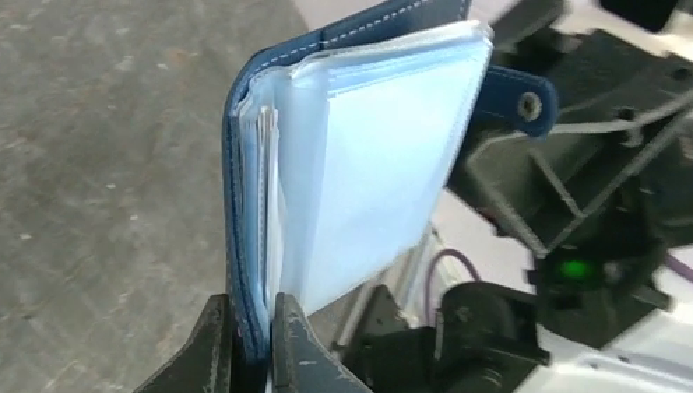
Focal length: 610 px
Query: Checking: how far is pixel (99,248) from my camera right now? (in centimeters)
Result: 33.3 cm, roughly.
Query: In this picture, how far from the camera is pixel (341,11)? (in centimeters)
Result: 71.3 cm, roughly.
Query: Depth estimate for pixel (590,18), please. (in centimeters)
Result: 31.7 cm or so.
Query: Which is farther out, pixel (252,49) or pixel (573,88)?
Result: The farther one is pixel (252,49).
